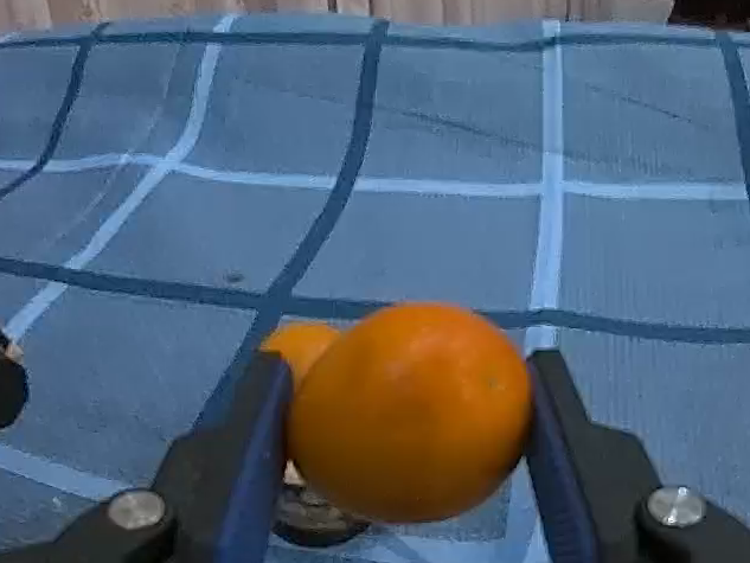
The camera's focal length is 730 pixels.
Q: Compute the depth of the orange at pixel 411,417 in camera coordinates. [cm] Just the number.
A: 9.7
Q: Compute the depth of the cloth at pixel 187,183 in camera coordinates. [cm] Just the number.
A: 37.9
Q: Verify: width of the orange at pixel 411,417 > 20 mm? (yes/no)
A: yes
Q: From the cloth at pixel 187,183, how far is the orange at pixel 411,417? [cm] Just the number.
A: 30.6
